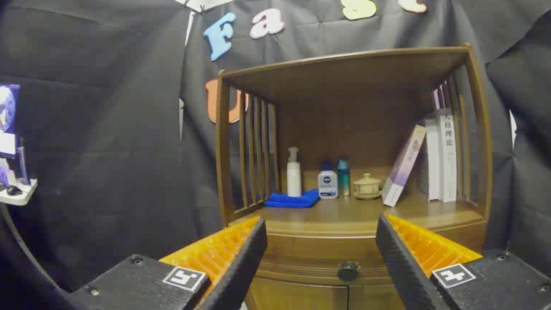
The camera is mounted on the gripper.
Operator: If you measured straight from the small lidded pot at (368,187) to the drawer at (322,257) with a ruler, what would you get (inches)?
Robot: About 12.5 inches
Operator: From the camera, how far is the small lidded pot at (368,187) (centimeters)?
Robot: About 63.5 centimeters
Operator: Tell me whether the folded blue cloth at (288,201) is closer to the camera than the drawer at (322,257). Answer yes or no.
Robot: No
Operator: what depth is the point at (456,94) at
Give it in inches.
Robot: About 15.7 inches
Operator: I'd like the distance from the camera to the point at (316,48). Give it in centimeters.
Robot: About 113.3 centimeters
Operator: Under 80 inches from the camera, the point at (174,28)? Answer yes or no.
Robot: Yes
